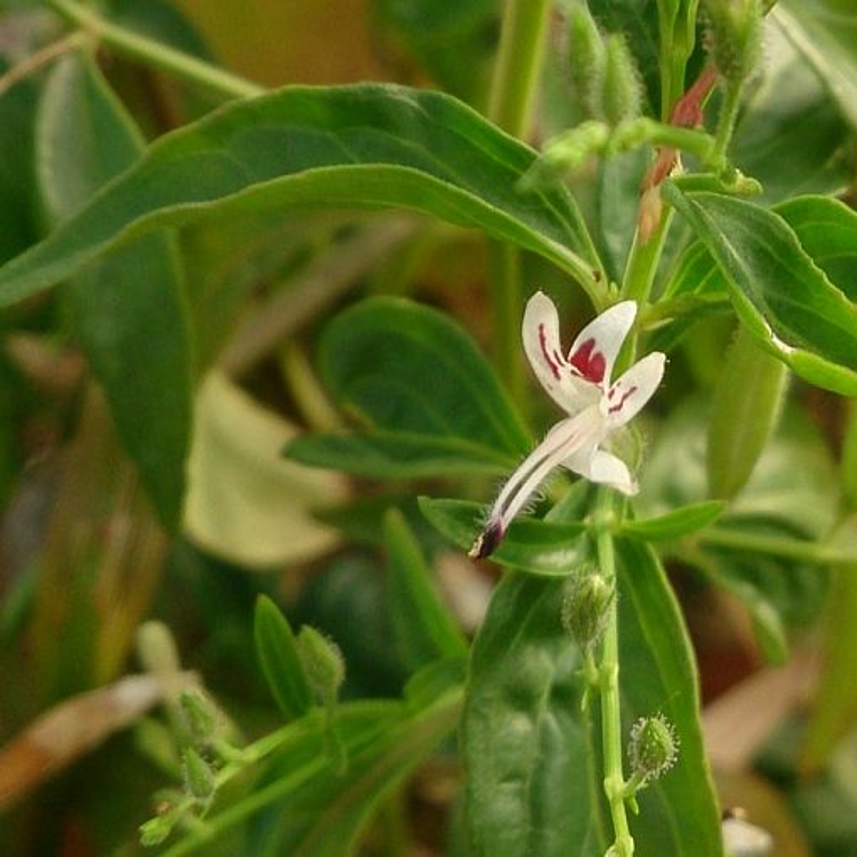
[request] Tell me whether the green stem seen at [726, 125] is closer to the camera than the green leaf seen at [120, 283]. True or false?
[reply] True
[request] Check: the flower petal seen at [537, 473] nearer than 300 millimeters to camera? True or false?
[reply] True
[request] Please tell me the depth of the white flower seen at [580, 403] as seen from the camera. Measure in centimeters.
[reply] 14.6 centimeters
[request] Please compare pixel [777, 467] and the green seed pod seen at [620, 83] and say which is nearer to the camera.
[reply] The green seed pod seen at [620, 83]
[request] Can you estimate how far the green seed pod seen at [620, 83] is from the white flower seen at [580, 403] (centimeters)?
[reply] 2.2 centimeters
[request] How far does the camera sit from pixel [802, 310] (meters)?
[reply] 0.141 meters
